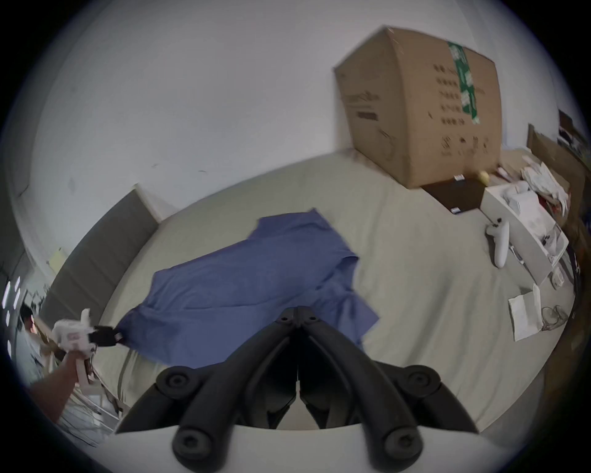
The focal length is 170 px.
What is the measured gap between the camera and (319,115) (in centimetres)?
80.9

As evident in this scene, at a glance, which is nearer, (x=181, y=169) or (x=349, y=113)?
(x=349, y=113)

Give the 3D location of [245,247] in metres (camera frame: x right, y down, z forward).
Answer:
(-0.136, 0.028, 0.466)

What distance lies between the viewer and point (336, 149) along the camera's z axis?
3.073 feet

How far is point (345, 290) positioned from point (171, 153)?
1.234 meters

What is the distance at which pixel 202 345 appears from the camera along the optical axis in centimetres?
28.0

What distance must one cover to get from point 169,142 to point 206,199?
464 millimetres

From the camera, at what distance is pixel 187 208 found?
106.2 cm

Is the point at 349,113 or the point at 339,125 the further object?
the point at 339,125

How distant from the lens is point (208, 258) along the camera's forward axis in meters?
0.490

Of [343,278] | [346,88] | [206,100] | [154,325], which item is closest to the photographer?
[343,278]

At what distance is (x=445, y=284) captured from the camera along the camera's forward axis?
224 millimetres

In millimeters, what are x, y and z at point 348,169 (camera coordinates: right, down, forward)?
(225, -284, 679)

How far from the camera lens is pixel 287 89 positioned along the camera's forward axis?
71.0 centimetres

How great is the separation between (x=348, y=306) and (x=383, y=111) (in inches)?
23.13

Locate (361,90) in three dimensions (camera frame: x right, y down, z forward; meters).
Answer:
(0.260, -0.575, 0.496)

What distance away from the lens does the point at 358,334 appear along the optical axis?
0.737 feet

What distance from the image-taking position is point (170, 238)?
0.755 metres

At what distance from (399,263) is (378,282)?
6.2 cm

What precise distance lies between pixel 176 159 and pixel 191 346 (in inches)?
43.53

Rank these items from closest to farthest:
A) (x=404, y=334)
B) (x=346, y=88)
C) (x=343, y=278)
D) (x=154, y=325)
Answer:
(x=404, y=334) → (x=343, y=278) → (x=154, y=325) → (x=346, y=88)

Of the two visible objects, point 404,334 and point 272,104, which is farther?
point 272,104

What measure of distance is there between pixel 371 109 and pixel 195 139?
0.951m
